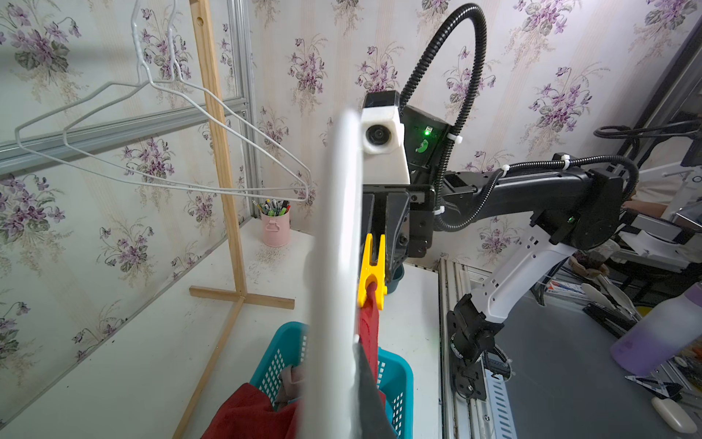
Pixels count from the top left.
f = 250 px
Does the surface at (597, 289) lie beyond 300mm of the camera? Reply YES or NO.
YES
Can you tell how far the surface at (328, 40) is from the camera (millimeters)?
677
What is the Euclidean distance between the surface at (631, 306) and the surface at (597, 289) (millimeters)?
80
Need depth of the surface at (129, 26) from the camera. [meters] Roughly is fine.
0.48
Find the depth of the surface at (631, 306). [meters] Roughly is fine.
0.75
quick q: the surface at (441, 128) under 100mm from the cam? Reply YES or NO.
NO
